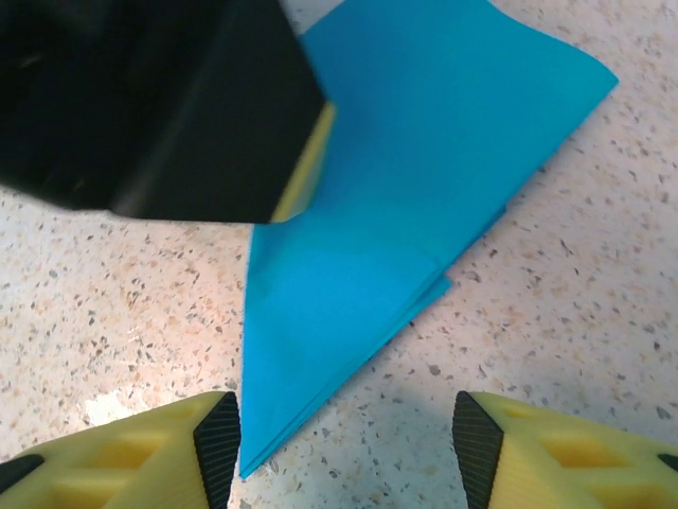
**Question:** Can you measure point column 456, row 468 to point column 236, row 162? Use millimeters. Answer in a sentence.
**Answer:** The distance is about 111 mm.

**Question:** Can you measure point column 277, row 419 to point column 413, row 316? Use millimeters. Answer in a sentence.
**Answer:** The distance is about 57 mm.

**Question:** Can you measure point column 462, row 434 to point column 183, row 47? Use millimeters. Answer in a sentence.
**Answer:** The distance is about 99 mm.

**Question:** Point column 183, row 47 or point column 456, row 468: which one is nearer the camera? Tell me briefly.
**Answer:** Looks like point column 183, row 47.

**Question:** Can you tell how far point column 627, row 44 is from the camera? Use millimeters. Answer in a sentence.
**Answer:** I'd estimate 182 mm.

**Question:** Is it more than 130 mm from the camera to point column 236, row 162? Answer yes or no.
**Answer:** No.

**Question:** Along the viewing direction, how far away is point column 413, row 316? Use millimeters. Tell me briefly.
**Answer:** Roughly 145 mm from the viewpoint.

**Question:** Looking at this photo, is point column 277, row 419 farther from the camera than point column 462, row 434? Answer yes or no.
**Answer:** Yes.

